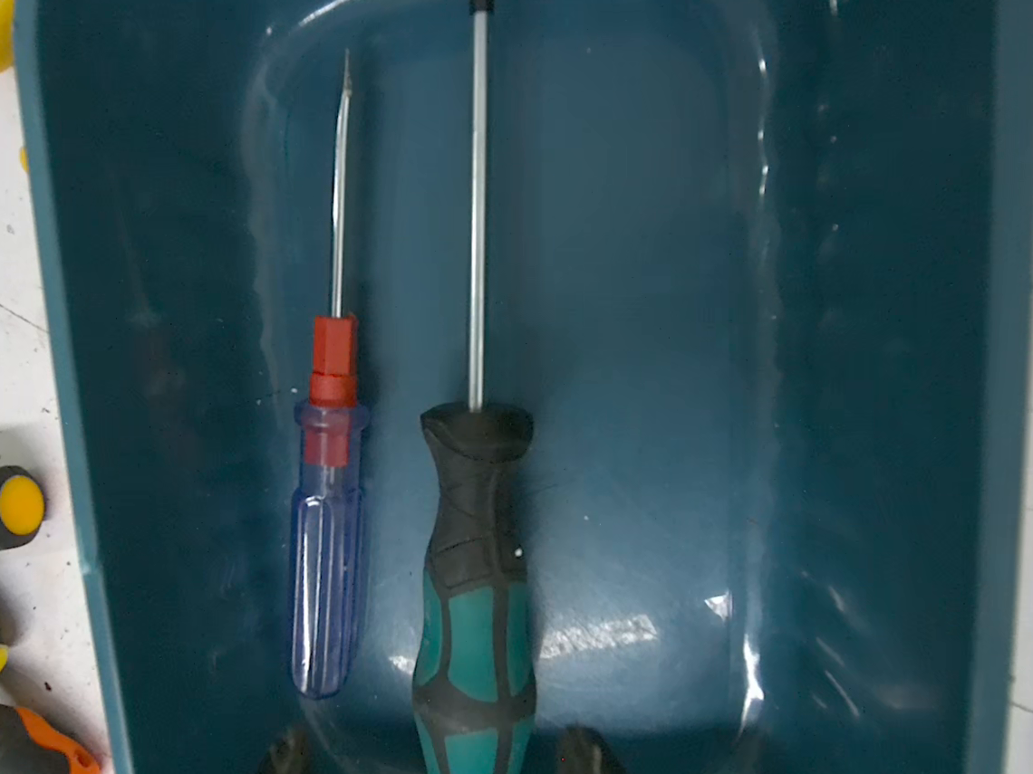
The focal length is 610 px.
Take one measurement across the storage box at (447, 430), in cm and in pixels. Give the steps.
True size ≈ 16.9 cm
Endpoints: (63, 430), (1025, 430)
Size in the image = 1025 − 63 = 962 px
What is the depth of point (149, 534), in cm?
14.4
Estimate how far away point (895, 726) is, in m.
0.117
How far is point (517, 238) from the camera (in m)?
0.162
